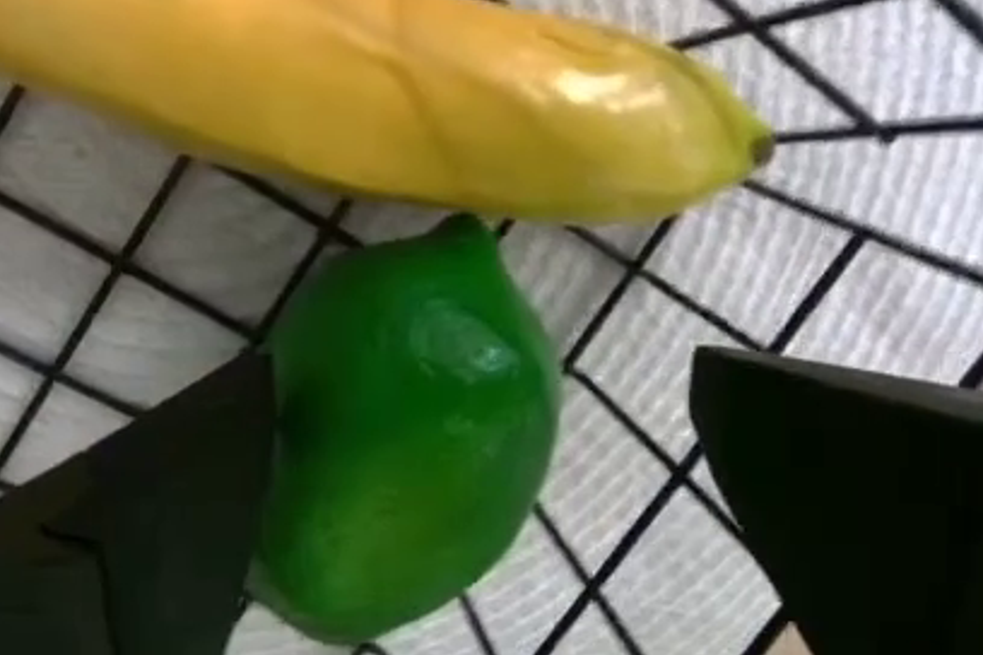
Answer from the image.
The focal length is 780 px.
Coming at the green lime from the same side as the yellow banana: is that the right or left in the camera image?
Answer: left
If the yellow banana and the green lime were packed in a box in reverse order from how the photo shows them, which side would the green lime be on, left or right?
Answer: left
